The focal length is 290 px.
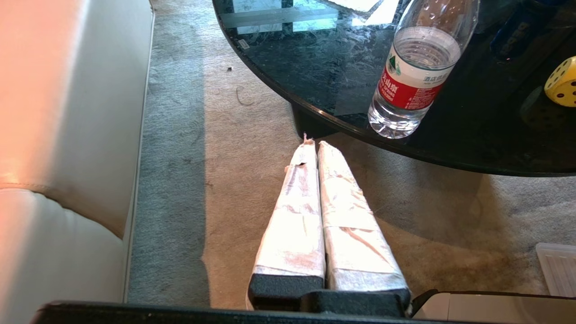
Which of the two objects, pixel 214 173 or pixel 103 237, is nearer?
pixel 103 237

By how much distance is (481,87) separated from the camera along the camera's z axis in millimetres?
429

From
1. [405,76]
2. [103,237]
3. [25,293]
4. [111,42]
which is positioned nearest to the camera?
[405,76]

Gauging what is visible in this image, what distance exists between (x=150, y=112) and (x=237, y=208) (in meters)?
0.458

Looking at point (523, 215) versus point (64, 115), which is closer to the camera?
point (64, 115)

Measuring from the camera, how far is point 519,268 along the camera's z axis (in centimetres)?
71.8

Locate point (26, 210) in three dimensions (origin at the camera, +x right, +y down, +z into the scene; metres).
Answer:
(-0.325, 0.052, 0.364)

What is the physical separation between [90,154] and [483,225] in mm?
913

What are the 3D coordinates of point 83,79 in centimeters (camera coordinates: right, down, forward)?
(-34.8, -15.2, 49.6)

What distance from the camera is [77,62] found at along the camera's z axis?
49.2 cm

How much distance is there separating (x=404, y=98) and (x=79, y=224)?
48.9 cm

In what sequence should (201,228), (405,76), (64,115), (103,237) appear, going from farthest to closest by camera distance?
(201,228), (103,237), (64,115), (405,76)

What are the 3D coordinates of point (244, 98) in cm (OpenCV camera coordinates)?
(-14.6, -23.6, 99.2)

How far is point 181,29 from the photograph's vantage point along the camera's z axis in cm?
118.6

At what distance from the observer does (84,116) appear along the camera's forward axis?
48.5cm

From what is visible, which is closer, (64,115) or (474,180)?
(64,115)

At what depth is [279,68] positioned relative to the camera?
0.450m

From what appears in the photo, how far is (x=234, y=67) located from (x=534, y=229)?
3.423ft

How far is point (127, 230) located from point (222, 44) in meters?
0.813

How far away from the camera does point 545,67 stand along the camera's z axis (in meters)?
0.451

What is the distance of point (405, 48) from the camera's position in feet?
0.910

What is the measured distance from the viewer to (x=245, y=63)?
1.546ft

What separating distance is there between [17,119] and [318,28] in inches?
18.67
